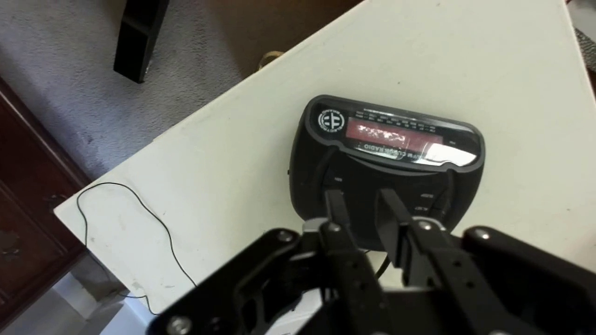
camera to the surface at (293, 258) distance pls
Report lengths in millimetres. The depth is 115mm.
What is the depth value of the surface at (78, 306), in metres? 1.30m or so.
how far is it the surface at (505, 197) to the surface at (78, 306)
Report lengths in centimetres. 152cm or so.
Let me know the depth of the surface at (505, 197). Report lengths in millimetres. I'd estimate 288mm.
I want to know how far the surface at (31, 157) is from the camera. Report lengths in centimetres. 93cm.
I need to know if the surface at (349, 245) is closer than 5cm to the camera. no
